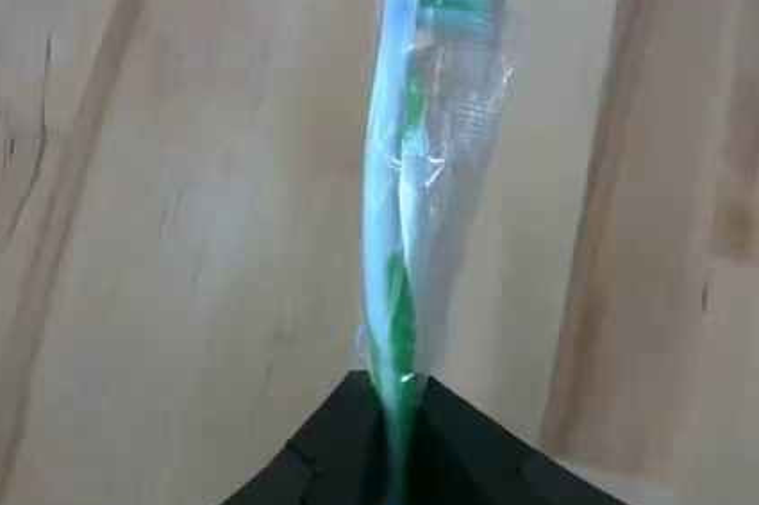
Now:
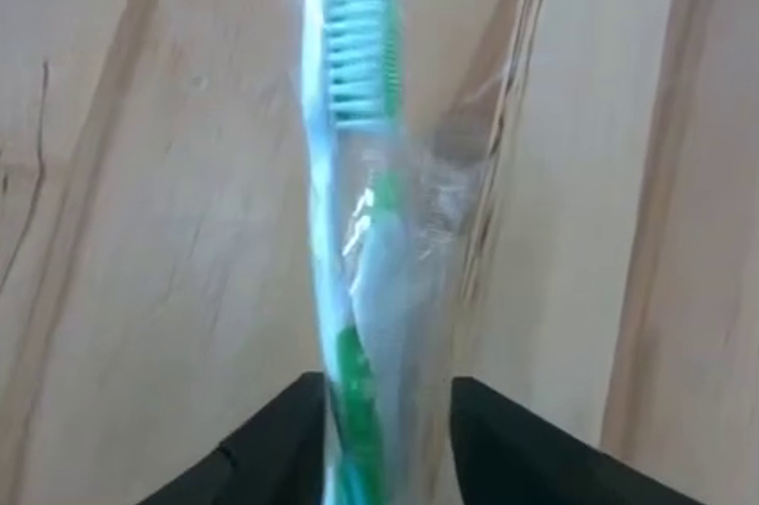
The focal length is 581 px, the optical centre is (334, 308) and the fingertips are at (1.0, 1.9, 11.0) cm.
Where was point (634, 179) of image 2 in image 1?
[584, 151]
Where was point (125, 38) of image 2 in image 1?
[119, 21]
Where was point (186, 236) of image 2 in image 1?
[172, 197]
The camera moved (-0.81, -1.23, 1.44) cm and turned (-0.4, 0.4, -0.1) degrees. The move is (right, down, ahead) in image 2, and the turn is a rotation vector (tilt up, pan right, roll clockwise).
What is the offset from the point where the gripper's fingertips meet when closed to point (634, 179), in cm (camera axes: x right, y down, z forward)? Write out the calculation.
In image 1: (584, 151)
Lens distortion: small
With the camera's turn undone = (584, 151) rotated by (0.4, -0.4, 0.1) degrees = (580, 148)
Disparity in x = 580 - 634 = -54 px
Pixels from centre = 580 - 334 = 246 px
Depth = (focal length · move right - pixels from centre · move ahead) / disparity = (581 · (-0.81) - 246 · 1.44) / (-54) = (-470.61 - 354.24) / (-54) = -824.85 / (-54) = 15.3 cm
Right of the camera = (x - centre x) · depth / focal length = (634 - 334) · 15.3 / 581 = 7.9 cm
Down from the camera = (y - centre y) · depth / focal length = (179 - 308) · 15.3 / 581 = -3.4 cm
Offset = (right, down, depth) - fingertips = (7.9, -3.4, 15.3) - (1.0, 1.9, 11.0) = (6.9, -5.3, 4.3) cm
Between the fingers? no
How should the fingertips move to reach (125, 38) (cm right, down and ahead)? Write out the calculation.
In image 1: (119, 21)
Lens distortion: small
With the camera's turn undone = (119, 21) rotated by (0.4, -0.4, 0.1) degrees = (114, 15)
Disparity in y = 15 - 38 = -23 px
Pixels from centre = 15 - 308 = -293 px
Depth = (focal length · move down - pixels from centre · move ahead) / disparity = (581 · (-1.23) - (-293) · 1.44) / (-23) = (-714.63 - (-421.92)) / (-23) = -292.71 / (-23) = 12.7 cm
Right of the camera = (x - centre x) · depth / focal length = (125 - 334) · 12.7 / 581 = -4.6 cm
Down from the camera = (y - centre y) · depth / focal length = (38 - 308) · 12.7 / 581 = -5.9 cm
Offset = (right, down, depth) - fingertips = (-4.6, -5.9, 12.7) - (1.0, 1.9, 11.0) = (-5.6, -7.8, 1.7) cm
Between the fingers? no
